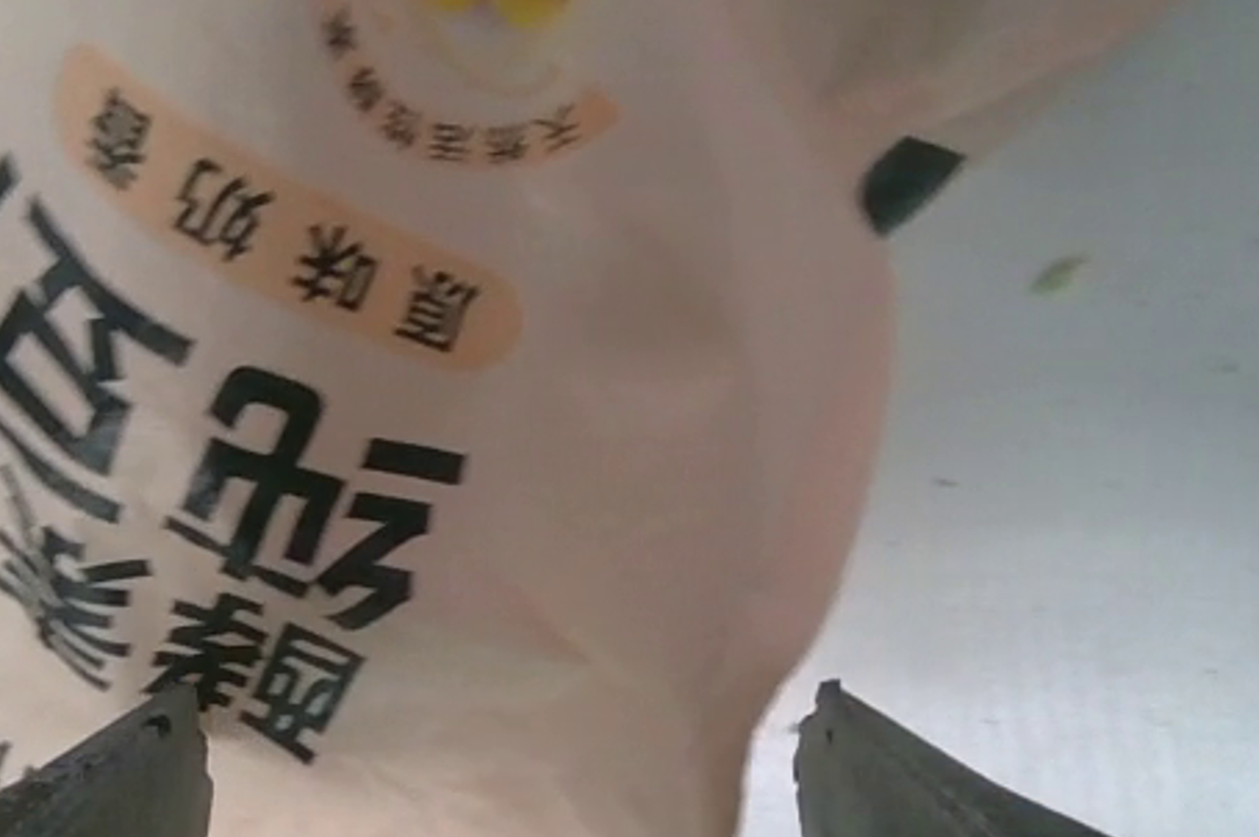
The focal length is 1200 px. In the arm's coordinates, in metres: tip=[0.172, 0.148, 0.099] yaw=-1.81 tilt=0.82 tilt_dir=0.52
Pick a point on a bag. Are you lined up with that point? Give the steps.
Bag: at (267, 264)
Spot straight below the gripper: (504, 706)
Error right in the picture ≈ -0.013 m
Error up in the picture ≈ 0.054 m
Picture right, in the arm's axes = (cos(yaw), sin(yaw)) = (cos(-1.81), sin(-1.81)) = (-0.237, -0.972)
Picture up, in the arm's axes = (-sin(yaw), cos(yaw)) = (0.972, -0.237)
Move = error right * picture right + error up * picture up = -0.013 * (-0.237, -0.972) + 0.054 * (0.972, -0.237) = (0.056, 0.000) m
Target = tip + move = (0.172, 0.148) + (0.056, 0.000) = (0.228, 0.148) m
Distance to move = sqrt(0.056^2 + 0.000^2) = 0.056 m
Lined up (within 0.02 m)? 0.056 >= 0.02, so no
